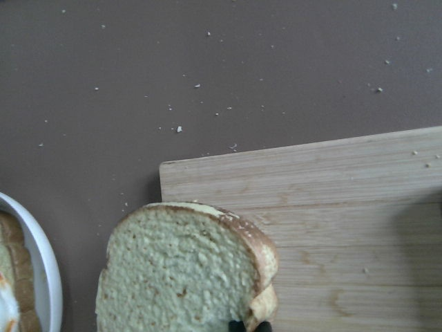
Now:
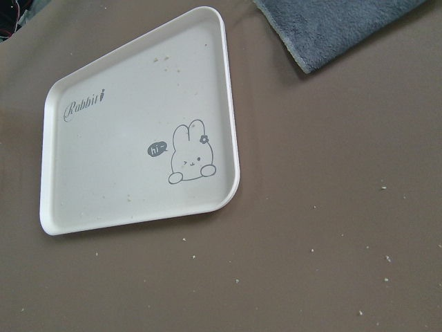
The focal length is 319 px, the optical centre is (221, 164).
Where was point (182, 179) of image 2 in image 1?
out of view
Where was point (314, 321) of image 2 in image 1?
[170, 49]
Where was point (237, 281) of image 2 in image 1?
[104, 26]
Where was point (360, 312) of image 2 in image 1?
[209, 34]
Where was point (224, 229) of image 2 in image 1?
out of view
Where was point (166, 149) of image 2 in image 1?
out of view
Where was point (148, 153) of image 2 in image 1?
out of view
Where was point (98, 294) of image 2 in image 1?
out of view
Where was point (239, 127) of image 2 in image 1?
out of view
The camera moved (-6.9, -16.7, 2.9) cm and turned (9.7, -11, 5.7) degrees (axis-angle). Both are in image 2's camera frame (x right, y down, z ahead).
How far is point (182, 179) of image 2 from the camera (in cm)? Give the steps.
In image 1: out of view, so can't triangulate
Depth: about 33.3 cm
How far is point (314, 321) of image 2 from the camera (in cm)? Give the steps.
In image 1: (170, 49)
Lens distortion: small
Corrected for the turn = (170, 49) rotated by (-9.7, 11, -5.7) degrees = (225, 111)
Disparity in y = 111 - 321 = -210 px
Pixels from centre = 111 - 164 = -53 px
Depth = (focal length * move down - pixels from centre * move ahead) / disparity = (319 * (-16.7) - (-53) * 2.9) / (-210) = (-5327.3 - (-153.7)) / (-210) = -5173.6 / (-210) = 24.6 cm
